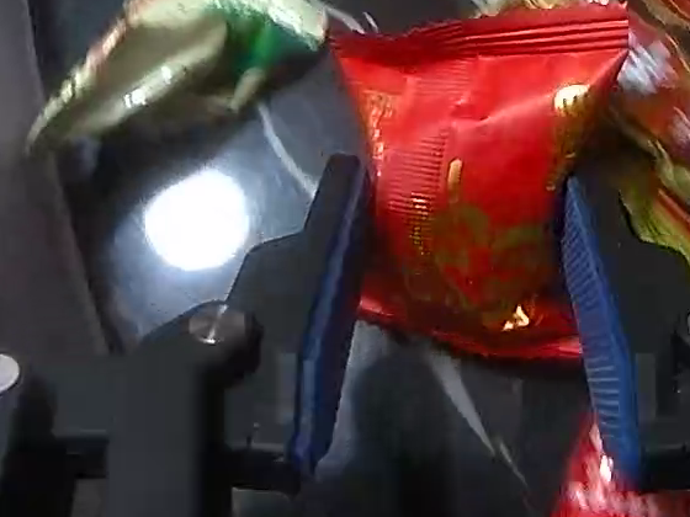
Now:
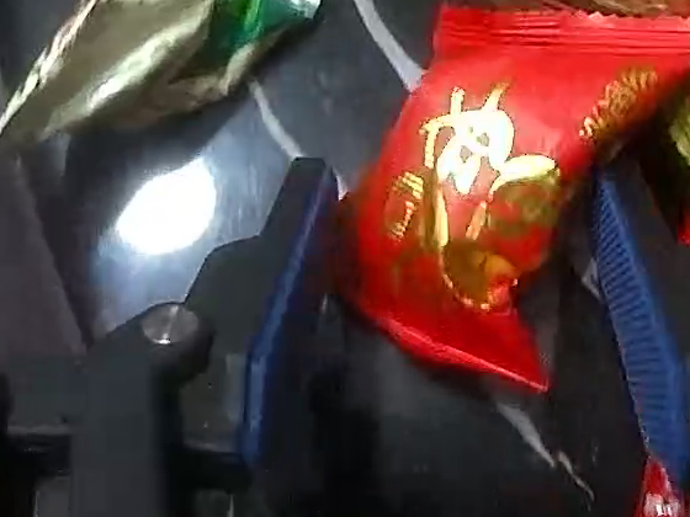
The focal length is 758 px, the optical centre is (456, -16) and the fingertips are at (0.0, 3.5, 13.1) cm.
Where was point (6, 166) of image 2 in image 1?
[42, 161]
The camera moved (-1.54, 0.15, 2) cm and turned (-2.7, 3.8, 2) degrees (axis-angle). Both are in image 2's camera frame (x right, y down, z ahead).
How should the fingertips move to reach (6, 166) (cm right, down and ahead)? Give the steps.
Same point in image 1: (42, 161)
Lens distortion: too large to triangulate
Depth by eye ~ 12.7 cm
Right of the camera ~ -8.9 cm
Down from the camera ~ 3.6 cm
From the fingertips = (right, down, depth) - fingertips = (-8.9, 3.6, 12.7) - (0.0, 3.5, 13.1) = (-8.9, 0.1, -0.4) cm
If I closed now, would that point be between the fingertips? no
